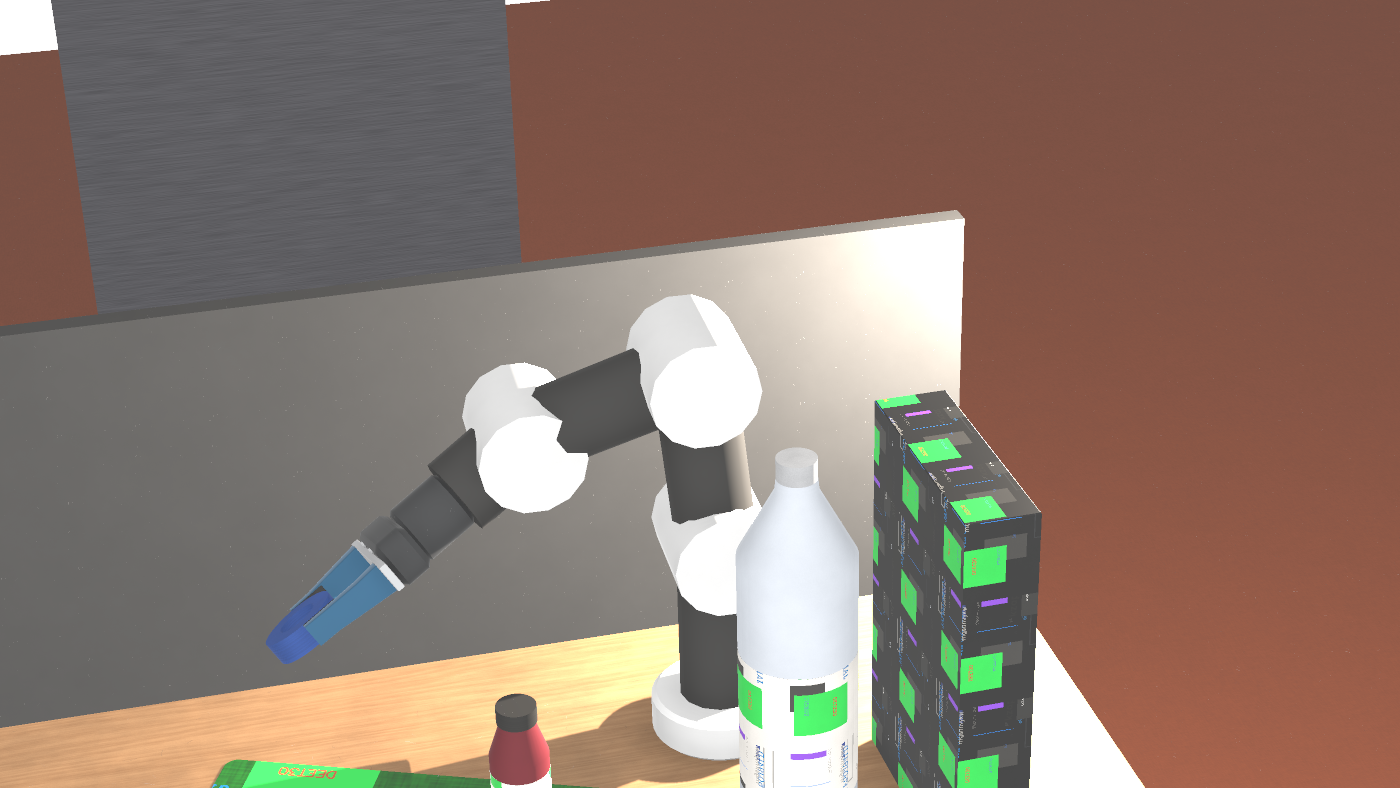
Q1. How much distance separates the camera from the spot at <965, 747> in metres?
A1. ~1.75 metres

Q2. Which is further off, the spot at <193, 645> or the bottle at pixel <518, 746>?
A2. the spot at <193, 645>

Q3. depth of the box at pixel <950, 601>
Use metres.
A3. ~1.72 metres

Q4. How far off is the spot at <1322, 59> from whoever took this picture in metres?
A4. ~5.70 metres

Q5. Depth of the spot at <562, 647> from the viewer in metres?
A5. ~2.09 metres

